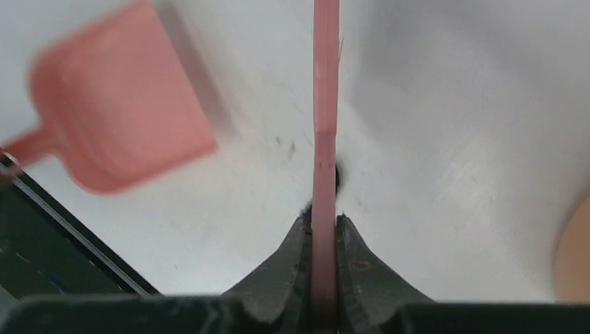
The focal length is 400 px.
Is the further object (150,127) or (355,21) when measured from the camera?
(150,127)

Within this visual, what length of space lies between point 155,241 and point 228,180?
11.8cm

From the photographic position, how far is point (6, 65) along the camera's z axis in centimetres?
46.3

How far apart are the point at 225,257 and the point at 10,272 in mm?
304

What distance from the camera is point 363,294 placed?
7.5 cm

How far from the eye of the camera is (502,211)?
332 millimetres

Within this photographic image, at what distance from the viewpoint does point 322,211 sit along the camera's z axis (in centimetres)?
11.7

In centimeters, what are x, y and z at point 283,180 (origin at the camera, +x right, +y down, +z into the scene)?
(-1.0, 1.3, 38.8)

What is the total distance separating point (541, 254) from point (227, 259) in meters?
0.300

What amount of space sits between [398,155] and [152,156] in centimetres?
22.6

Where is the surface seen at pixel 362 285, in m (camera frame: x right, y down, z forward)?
(0.014, 0.024, 0.080)

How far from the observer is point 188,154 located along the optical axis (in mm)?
388

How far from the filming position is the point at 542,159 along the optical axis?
31.4cm

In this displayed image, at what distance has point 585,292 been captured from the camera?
31.6 centimetres

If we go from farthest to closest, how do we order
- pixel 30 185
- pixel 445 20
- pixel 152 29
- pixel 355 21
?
pixel 30 185 > pixel 152 29 > pixel 355 21 > pixel 445 20

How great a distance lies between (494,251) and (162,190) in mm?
332

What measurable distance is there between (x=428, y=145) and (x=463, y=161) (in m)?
0.033

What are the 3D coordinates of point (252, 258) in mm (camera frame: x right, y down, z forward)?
(-44, 94, 417)

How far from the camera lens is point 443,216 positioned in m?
0.348

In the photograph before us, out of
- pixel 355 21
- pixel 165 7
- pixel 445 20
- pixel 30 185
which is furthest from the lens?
pixel 30 185

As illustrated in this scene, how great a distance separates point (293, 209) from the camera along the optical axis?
0.392m

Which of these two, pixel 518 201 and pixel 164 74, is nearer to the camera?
pixel 518 201

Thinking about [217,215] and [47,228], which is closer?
[217,215]
